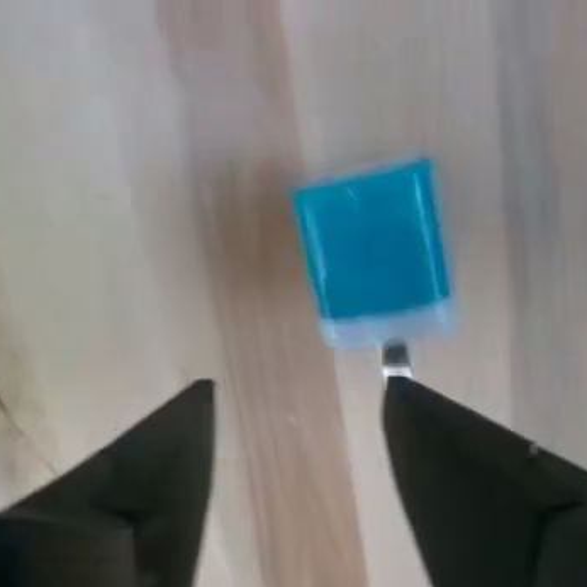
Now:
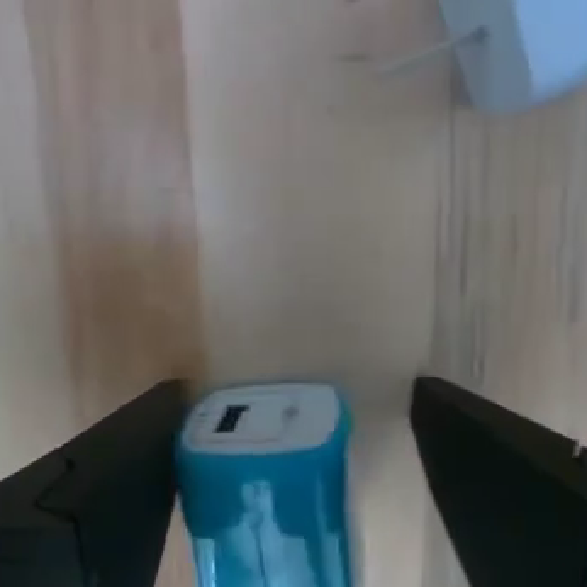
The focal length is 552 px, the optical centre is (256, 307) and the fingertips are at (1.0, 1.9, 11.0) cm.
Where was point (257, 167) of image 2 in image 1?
out of view
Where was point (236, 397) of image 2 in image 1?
[336, 182]
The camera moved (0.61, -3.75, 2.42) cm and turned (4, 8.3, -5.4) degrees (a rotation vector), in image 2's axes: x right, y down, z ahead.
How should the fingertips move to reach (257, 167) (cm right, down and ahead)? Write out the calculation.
Same point in image 1: out of view, so can't triangulate
Estimated depth ≈ 9.7 cm
Right of the camera = (x - centre x) × depth / focal length = (257 - 256) × 9.7 / 552 = 0.0 cm
Down from the camera = (y - centre y) × depth / focal length = (167 - 307) × 9.7 / 552 = -2.5 cm
From the fingertips = (right, down, depth) - fingertips = (0.0, -2.5, 9.7) - (1.0, 1.9, 11.0) = (-1.0, -4.4, -1.3) cm
If I closed now, would that point be between the fingertips? no
